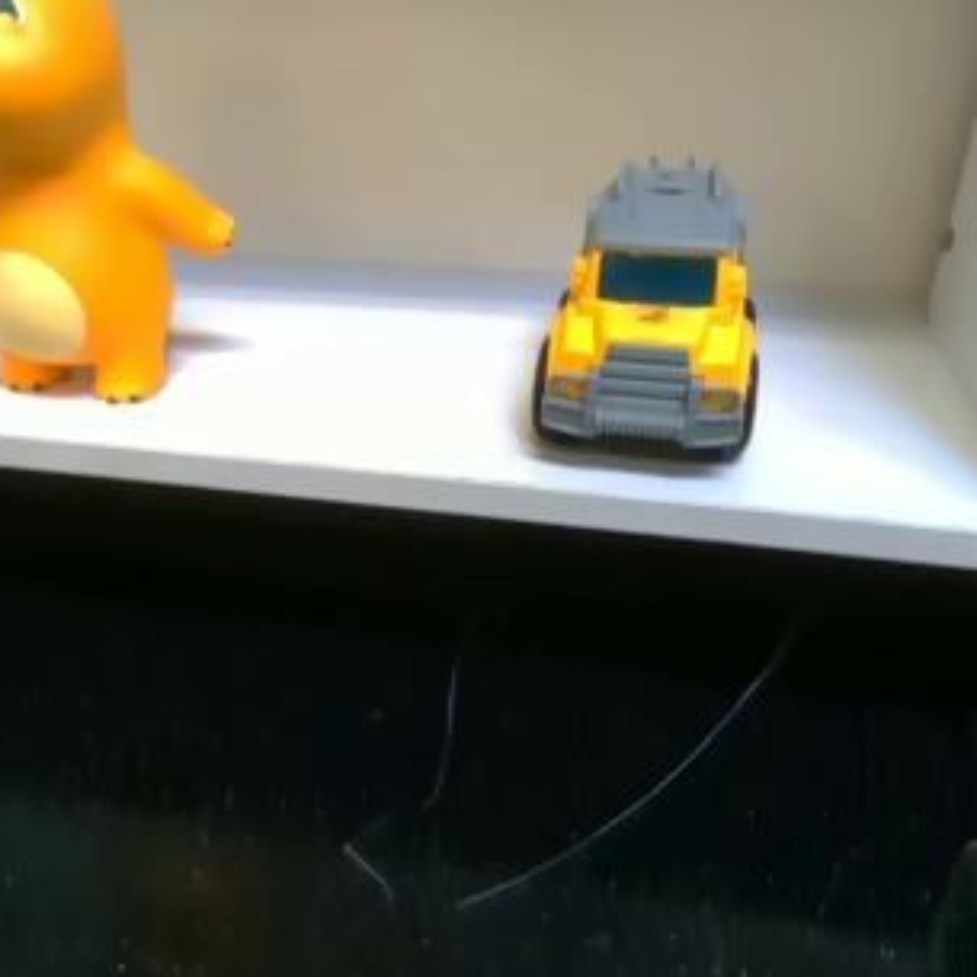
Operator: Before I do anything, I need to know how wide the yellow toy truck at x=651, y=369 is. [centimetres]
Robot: Around 5.2 cm, I'd say.
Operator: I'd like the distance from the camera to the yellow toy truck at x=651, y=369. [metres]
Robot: Somewhere near 0.280 m.
